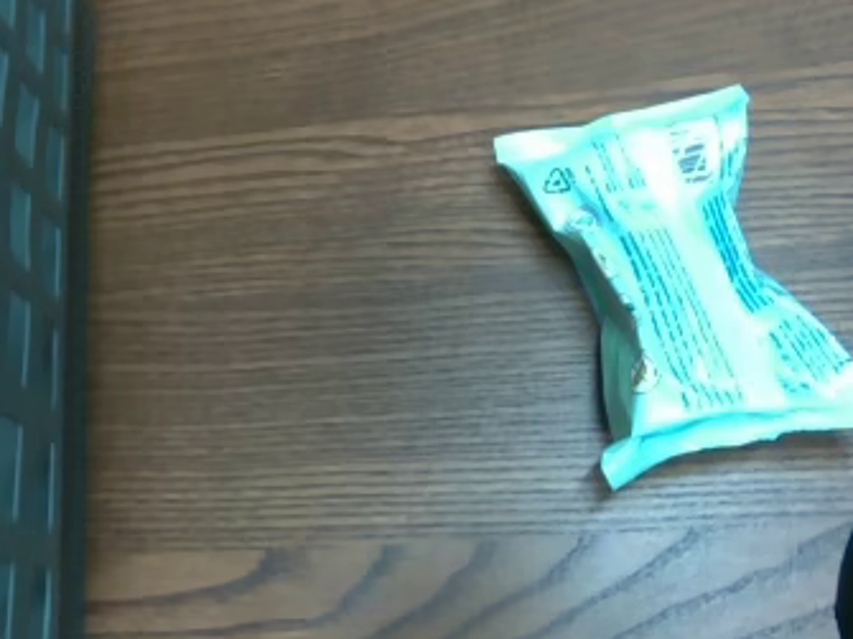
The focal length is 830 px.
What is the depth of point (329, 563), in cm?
26.5
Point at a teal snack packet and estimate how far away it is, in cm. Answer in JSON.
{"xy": [729, 372], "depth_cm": 23.5}
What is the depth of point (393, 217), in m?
0.311
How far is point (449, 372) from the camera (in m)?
0.284
